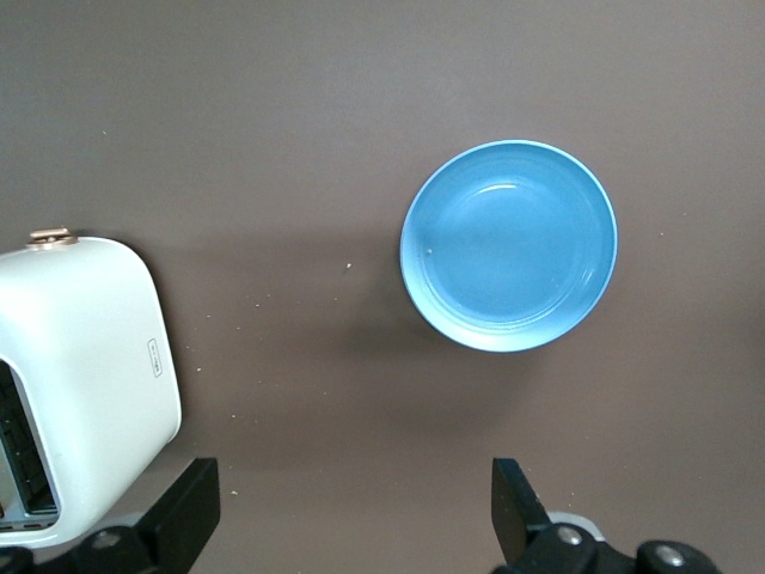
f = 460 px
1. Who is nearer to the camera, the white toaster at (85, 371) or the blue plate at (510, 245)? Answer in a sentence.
Between the white toaster at (85, 371) and the blue plate at (510, 245), the lens is nearest to the white toaster.
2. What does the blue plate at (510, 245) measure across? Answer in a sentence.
Side to side, the width of the blue plate at (510, 245) is about 199 millimeters.
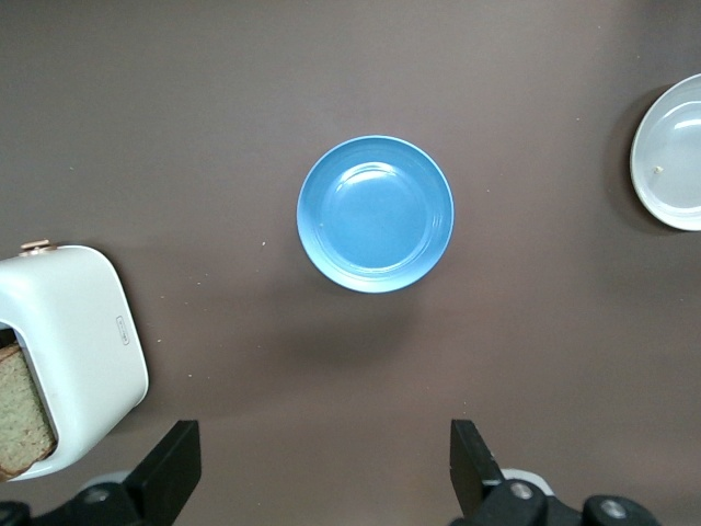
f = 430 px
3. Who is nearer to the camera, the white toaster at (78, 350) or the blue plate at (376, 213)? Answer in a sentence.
Between the white toaster at (78, 350) and the blue plate at (376, 213), the lens is nearest to the white toaster.
